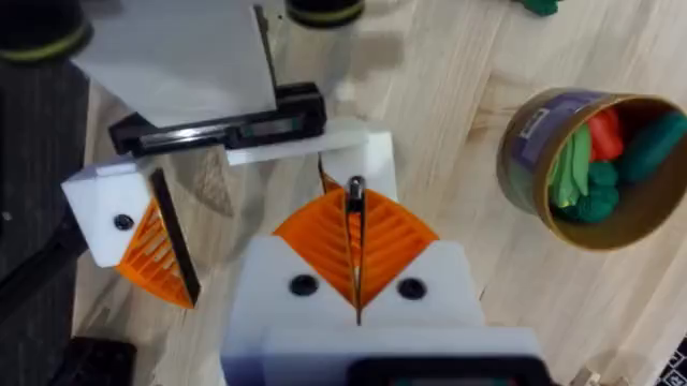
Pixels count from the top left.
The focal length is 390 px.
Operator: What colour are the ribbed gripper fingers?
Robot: Orange
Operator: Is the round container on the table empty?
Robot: No, it has red and green objects inside it.
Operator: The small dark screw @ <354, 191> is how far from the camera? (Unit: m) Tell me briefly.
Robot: 0.213 m from the camera.
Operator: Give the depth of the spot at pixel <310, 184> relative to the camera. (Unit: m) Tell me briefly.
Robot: Somewhere near 0.404 m.
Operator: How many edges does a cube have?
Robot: Twelve edges
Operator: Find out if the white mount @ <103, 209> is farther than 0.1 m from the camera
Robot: Yes.
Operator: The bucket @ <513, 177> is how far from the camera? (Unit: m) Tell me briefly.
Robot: The bucket @ <513, 177> sits about 0.384 m away.
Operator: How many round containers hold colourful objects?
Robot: There is one round container holding colourful objects.
